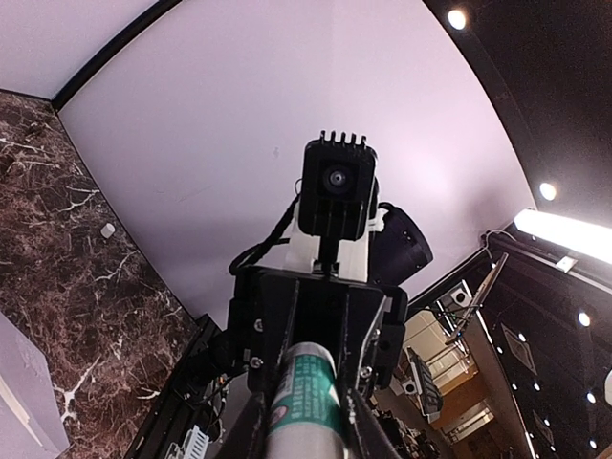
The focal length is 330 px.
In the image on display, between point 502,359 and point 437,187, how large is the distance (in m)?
5.786

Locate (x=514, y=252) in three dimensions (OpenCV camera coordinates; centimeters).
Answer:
(49.1, 5.0, 62.9)

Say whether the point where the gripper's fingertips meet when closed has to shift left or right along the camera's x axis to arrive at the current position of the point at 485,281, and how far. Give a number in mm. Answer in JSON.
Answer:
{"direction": "right", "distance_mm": 434}

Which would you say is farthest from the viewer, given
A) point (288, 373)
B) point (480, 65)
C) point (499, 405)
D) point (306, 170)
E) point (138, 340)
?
point (499, 405)

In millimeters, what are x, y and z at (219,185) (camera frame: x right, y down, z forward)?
(-185, -106, 759)

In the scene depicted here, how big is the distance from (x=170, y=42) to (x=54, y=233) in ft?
1.795

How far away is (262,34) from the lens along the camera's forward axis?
69.8 cm

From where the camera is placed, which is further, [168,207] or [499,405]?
[499,405]

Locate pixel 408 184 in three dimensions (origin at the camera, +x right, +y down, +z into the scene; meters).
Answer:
(0.268, -0.113, 0.758)

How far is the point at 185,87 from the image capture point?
72.1 cm

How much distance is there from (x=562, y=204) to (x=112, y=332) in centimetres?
295.0

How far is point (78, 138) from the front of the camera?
0.739m

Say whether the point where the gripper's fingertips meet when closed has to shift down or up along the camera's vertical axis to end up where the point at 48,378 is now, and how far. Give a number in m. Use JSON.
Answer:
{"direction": "down", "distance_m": 0.133}

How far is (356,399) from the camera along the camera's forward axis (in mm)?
83

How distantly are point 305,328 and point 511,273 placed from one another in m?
4.722

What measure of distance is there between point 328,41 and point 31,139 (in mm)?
713

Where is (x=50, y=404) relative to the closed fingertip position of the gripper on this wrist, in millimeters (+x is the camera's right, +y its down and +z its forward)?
(-307, 159, 192)

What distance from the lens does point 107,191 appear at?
758 mm

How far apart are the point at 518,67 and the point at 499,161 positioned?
192.5 cm

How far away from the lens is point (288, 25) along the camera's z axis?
69.3 cm

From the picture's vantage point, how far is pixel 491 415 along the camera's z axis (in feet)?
15.082

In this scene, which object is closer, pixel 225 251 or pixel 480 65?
pixel 225 251

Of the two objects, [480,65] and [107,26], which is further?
[480,65]

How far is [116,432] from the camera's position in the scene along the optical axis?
13.74 inches

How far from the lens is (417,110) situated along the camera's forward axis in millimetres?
723

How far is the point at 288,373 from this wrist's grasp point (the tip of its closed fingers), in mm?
15

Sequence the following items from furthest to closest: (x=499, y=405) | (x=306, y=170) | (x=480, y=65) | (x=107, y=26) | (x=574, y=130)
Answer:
1. (x=499, y=405)
2. (x=480, y=65)
3. (x=574, y=130)
4. (x=107, y=26)
5. (x=306, y=170)
